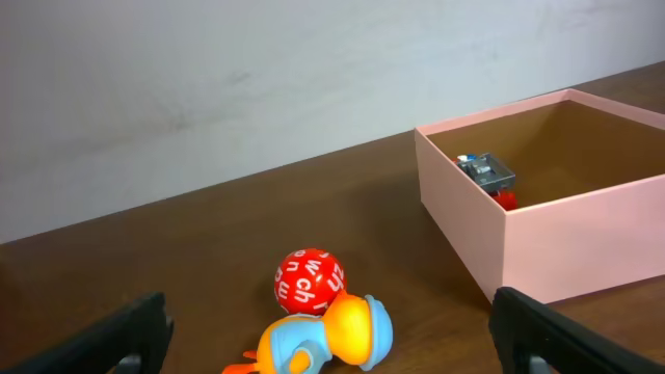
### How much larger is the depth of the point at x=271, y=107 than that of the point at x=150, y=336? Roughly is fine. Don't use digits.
Five hundred seven millimetres

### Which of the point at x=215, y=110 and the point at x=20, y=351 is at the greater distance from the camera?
The point at x=215, y=110

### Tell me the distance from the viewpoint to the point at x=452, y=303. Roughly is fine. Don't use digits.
Two hundred ninety-four millimetres

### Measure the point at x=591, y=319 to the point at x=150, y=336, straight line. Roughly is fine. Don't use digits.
Three hundred two millimetres

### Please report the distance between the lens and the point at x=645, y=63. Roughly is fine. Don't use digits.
Six hundred eighty-seven millimetres

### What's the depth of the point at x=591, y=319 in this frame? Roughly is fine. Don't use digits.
Two hundred fifty-three millimetres

